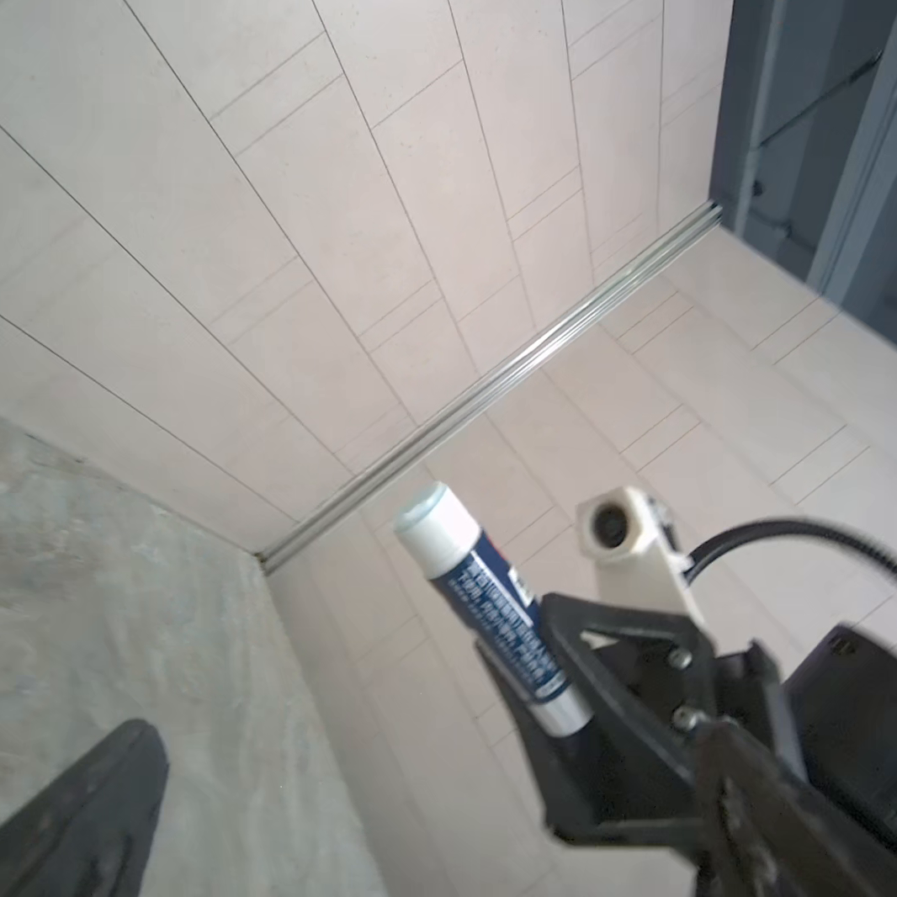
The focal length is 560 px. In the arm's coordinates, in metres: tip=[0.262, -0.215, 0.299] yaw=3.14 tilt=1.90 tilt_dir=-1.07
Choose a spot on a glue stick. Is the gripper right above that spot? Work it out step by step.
Glue stick: pixel (485, 613)
Where the gripper would land: left of the image
Offset right in the image ≈ 0.009 m
Offset up in the image ≈ 0.086 m
Image right, in the arm's axes = (cos(yaw), sin(yaw)) = (cos(3.14), sin(3.14)) = (-1.000, 0.002)
Image up, in the arm's axes = (-sin(yaw), cos(yaw)) = (-0.002, -1.000)
Move = offset right · image right + offset up · image up = 0.009 · (-1.000, 0.002) + 0.086 · (-0.002, -1.000) = (-0.009, -0.086) m
Goal = tip + move = (0.262, -0.215) + (-0.009, -0.086) = (0.253, -0.301) m
Distance to move = √((-0.009)² + (-0.086)²) = 0.086 m
Lined up (within 0.02 m)? 0.086 ≥ 0.02, so no
